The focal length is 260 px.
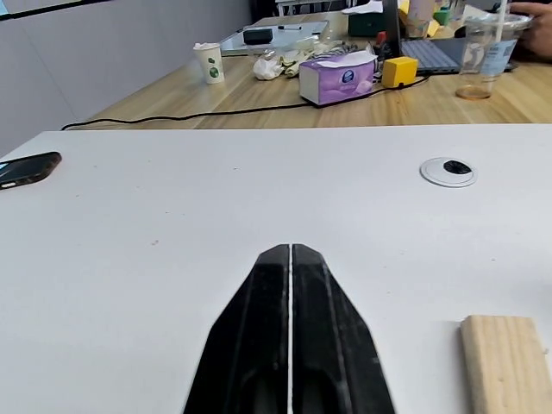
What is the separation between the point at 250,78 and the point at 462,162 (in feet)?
2.004

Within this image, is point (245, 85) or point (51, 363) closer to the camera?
point (51, 363)

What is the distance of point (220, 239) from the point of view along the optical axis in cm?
27.6

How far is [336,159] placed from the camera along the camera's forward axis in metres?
0.361

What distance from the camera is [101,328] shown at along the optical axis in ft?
0.712

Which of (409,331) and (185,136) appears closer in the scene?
(409,331)

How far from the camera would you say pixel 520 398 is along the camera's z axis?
0.485 ft

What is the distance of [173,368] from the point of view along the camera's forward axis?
18.9cm

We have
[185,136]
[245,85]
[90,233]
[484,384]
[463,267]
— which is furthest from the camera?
[245,85]

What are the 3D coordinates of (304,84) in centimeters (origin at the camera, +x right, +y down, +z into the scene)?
(4.3, -29.3, 54.0)

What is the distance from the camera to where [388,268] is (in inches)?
8.99

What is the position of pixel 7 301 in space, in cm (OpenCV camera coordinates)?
(-26.5, 7.3, 24.6)

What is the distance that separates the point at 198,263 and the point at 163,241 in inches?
2.22

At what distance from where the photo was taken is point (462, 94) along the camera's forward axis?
494 millimetres

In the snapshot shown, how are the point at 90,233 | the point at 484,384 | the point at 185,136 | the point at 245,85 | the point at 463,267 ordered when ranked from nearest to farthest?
the point at 484,384
the point at 463,267
the point at 90,233
the point at 185,136
the point at 245,85

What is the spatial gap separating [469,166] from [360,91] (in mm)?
301

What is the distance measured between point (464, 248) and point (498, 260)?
2.6cm

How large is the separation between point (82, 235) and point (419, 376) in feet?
1.172

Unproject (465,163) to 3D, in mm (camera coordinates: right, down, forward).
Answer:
(226, -77, 324)

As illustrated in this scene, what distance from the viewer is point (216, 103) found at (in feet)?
2.018

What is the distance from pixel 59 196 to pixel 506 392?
514 mm

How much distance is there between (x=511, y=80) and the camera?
1.748 ft

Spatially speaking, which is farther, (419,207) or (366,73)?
(366,73)
